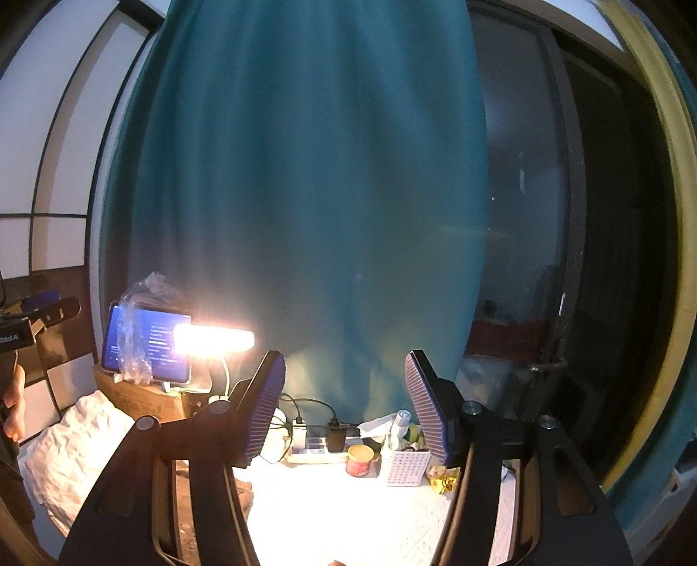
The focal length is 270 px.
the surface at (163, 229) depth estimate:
56.1 cm.
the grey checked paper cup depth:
Not found.
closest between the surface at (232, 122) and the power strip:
The surface at (232, 122).
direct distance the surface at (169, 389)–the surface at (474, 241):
66.6 cm.
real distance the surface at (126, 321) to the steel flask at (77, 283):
Not in view.
